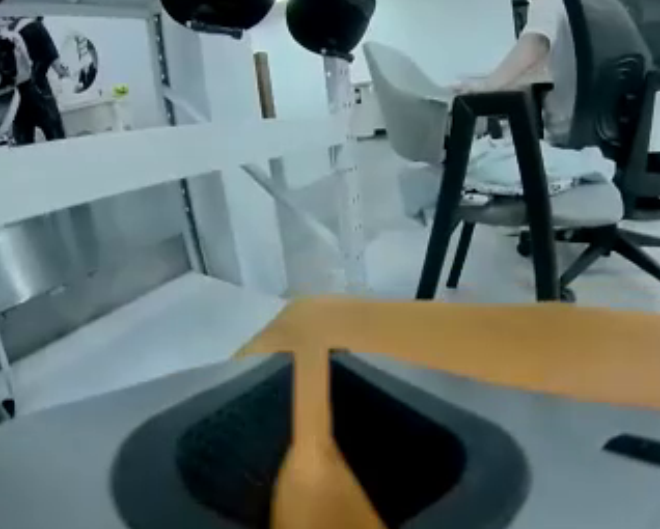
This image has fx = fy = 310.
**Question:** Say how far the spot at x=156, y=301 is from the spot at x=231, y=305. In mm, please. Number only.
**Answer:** 233

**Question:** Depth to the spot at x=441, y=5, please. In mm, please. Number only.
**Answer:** 3170

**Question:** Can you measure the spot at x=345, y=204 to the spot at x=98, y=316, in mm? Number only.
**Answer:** 731

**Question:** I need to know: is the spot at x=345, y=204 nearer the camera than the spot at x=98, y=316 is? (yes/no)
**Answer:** Yes

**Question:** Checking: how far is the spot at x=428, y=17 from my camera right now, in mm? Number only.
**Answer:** 3299

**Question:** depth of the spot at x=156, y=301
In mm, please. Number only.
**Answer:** 821

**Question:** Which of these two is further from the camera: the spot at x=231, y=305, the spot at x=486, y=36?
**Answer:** spot at x=486, y=36

